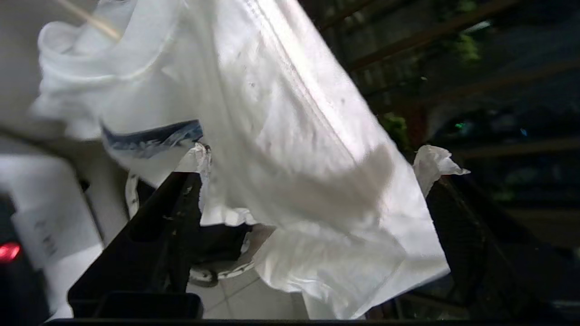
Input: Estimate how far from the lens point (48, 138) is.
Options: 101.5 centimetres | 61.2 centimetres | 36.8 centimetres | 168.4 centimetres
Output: 61.2 centimetres
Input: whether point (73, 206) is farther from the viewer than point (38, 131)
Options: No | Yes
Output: No
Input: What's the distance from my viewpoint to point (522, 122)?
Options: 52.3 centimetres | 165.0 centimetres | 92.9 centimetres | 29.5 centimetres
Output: 52.3 centimetres
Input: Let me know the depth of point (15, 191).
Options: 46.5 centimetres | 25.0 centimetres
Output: 46.5 centimetres
